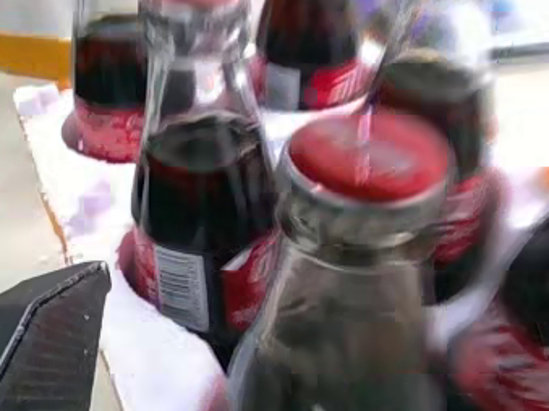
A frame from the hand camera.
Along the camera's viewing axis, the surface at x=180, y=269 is 185 millimetres out.
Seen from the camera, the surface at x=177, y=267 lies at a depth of 185 millimetres.
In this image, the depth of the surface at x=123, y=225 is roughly 222 millimetres.
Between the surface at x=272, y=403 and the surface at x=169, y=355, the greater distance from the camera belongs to the surface at x=169, y=355.
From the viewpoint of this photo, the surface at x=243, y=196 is 181 millimetres away.
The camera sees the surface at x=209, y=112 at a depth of 173 millimetres.
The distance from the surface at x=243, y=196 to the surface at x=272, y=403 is 69 millimetres.
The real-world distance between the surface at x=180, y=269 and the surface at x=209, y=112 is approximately 46 millimetres.
